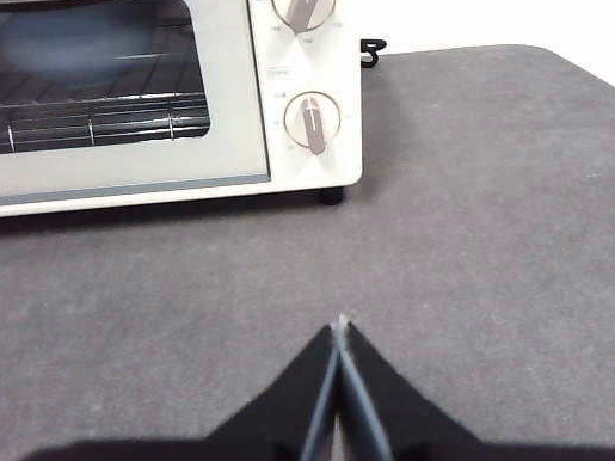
The distance between the camera and the spot at 23,297 comes out to 34.1 cm.
The spot at 106,97 and the spot at 527,332 sit about 28.7 cm from each other.
Seen from the camera, of the spot at 106,97 and the spot at 527,332 the further one is the spot at 106,97.
The distance from the camera to the spot at 348,57 is 33.4 cm.
The straight-line distance between the spot at 23,297 and the spot at 192,332 is 11.5 cm.
